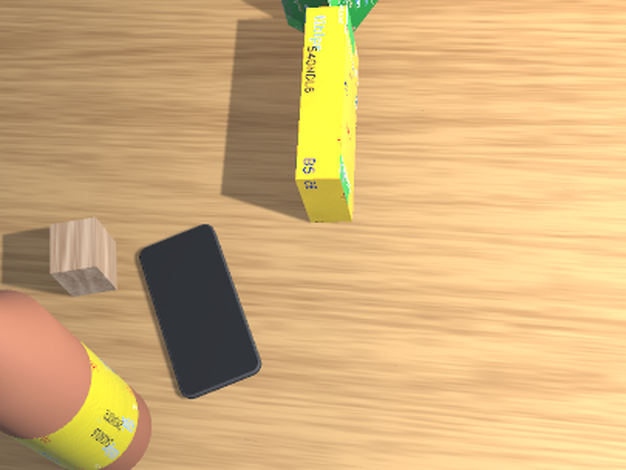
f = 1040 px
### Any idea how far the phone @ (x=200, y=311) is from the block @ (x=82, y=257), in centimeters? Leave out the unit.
11.6

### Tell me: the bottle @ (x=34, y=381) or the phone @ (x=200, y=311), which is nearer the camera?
bottle

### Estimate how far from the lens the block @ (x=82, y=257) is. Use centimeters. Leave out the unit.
93.0

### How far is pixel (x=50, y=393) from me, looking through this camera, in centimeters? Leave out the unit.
71.7

